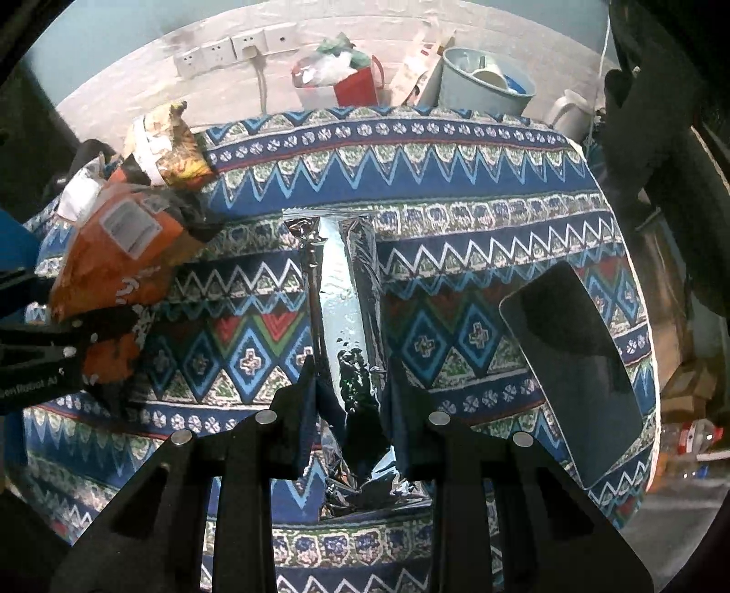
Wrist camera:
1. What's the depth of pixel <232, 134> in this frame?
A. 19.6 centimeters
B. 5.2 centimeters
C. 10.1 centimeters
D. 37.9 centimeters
A
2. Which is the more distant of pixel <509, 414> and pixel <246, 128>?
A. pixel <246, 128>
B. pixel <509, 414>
A
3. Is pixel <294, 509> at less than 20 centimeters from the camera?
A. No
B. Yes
B
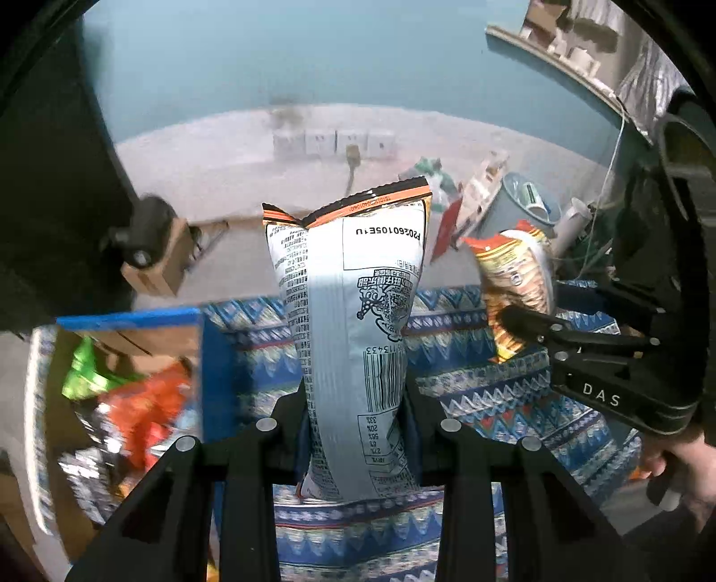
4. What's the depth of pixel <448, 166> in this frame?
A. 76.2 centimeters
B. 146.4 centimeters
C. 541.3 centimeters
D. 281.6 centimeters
A
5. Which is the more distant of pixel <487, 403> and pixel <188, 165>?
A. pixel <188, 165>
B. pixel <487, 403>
A
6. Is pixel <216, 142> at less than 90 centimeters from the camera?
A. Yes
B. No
A
